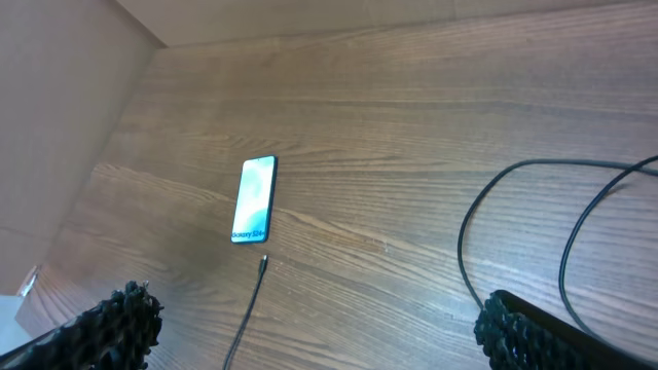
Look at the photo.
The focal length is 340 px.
- Give an estimate of the overall length of the phone.
- 6.2 in
